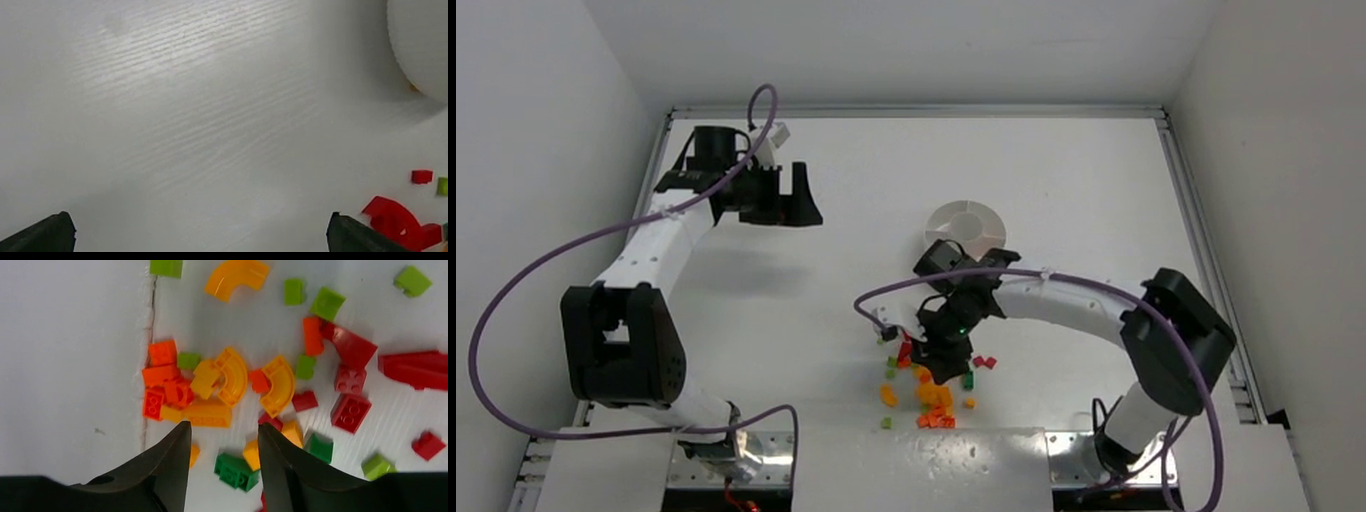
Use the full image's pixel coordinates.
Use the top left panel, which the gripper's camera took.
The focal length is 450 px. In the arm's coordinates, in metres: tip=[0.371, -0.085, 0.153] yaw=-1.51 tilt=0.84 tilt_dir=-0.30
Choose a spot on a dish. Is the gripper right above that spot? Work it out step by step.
Dish: at (442, 20)
Spot straight below the gripper: (124, 177)
Gap right in the image ≈ 0.191 m
Gap up in the image ≈ 0.097 m
Image right, in the arm's axes = (cos(yaw), sin(yaw)) = (cos(-1.51), sin(-1.51)) = (0.061, -0.998)
Image up, in the arm's axes = (-sin(yaw), cos(yaw)) = (0.998, 0.061)
Move = gap right × image right + gap up × image up = 0.191 × (0.061, -0.998) + 0.097 × (0.998, 0.061) = (0.108, -0.185) m
Target = tip + move = (0.371, -0.085) + (0.108, -0.185) = (0.479, -0.270) m
Length of the move = √(0.108² + (-0.185)²) = 0.214 m
Lined up (within 0.02 m)? 0.214 ≥ 0.02, so no
